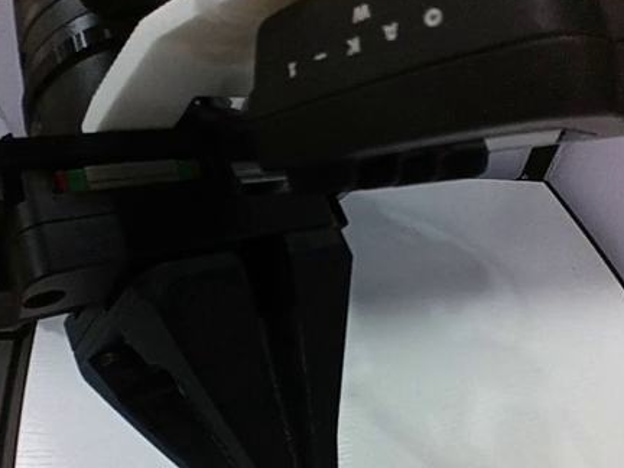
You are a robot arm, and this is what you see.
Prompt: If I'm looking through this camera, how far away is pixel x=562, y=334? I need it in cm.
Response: 50.4 cm

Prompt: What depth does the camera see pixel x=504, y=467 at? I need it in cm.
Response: 37.4 cm

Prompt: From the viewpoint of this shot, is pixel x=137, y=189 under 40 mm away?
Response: no

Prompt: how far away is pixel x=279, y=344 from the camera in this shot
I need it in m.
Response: 0.103 m

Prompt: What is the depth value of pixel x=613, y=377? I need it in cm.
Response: 46.3 cm

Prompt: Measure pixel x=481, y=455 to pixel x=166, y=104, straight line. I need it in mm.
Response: 400 mm

